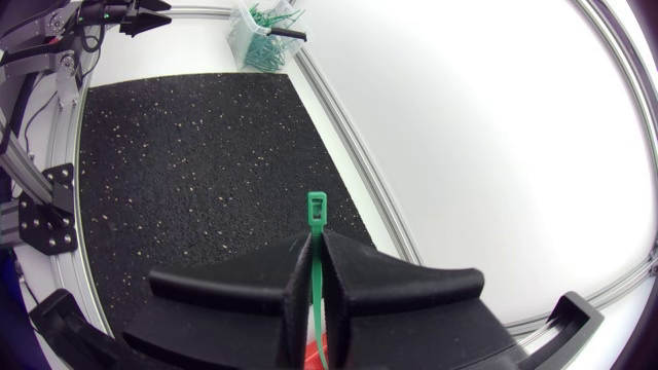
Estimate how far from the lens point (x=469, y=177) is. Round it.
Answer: Depth: 46 cm.
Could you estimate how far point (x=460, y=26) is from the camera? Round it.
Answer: It's roughly 38 cm from the lens.
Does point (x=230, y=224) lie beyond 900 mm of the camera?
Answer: nope
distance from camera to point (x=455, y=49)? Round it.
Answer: 41 cm from the camera.
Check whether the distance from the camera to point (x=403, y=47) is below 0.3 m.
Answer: nope
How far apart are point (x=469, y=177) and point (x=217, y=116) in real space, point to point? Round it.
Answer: Just about 59 cm.
